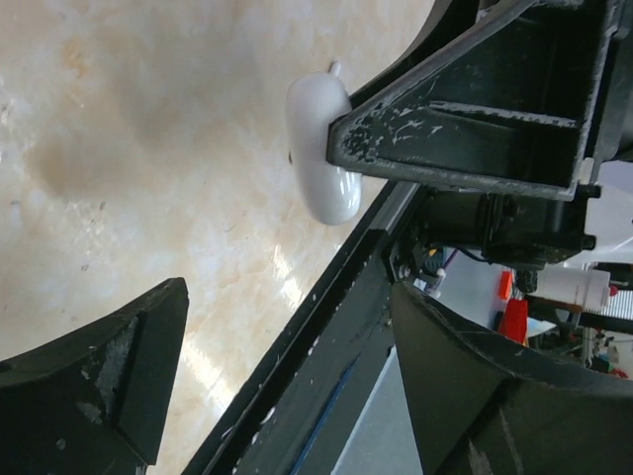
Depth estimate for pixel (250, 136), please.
About 26 centimeters
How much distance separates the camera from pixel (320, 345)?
About 35 centimeters
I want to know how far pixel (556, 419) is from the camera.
About 6 centimeters
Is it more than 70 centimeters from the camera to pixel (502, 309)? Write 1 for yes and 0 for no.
1
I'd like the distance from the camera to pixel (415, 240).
About 46 centimeters
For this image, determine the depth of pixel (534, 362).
About 8 centimeters
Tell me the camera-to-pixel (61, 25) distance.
About 16 centimeters
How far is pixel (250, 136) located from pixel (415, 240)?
About 25 centimeters
